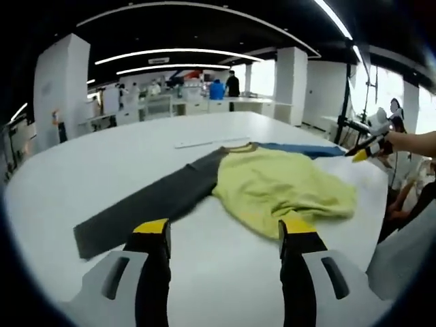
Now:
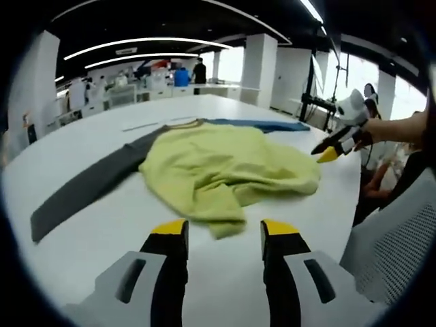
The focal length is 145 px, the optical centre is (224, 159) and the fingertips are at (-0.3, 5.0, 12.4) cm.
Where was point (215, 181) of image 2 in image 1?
[284, 208]
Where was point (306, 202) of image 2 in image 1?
[347, 224]
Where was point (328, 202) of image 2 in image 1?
[361, 224]
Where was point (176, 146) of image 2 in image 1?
[241, 171]
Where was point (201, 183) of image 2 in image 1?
[273, 210]
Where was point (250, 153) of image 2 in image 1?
[304, 181]
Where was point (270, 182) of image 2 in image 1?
[325, 209]
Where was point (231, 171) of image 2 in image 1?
[298, 200]
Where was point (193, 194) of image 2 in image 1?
[271, 220]
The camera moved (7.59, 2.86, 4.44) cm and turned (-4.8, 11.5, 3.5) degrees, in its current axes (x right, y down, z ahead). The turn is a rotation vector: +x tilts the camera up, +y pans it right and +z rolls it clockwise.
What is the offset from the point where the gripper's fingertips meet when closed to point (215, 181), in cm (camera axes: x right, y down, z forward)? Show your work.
In image 1: (284, 208)
Lens distortion: too large to triangulate
Estimated depth ≈ 20.7 cm
Right of the camera = (x − centre x) × depth / focal length = (215 − 224) × 20.7 / 145 = -1.3 cm
Down from the camera = (y − centre y) × depth / focal length = (181 − 159) × 20.7 / 145 = 3.1 cm
Offset = (right, down, depth) − fingertips = (-1.3, 3.1, 20.7) − (-0.3, 5.0, 12.4) = (-1.0, -1.9, 8.3) cm
If I closed now, would that point be between the fingertips? no
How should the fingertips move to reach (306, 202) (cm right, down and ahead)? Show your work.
In image 1: (347, 224)
Lens distortion: too large to triangulate
Estimated depth ≈ 18.9 cm
Right of the camera ≈ 12.5 cm
Down from the camera ≈ 6.5 cm
Offset = (right, down, depth) − fingertips = (12.5, 6.5, 18.9) − (-0.3, 5.0, 12.4) = (12.8, 1.5, 6.5) cm
If I closed now, would that point be between the fingertips? no
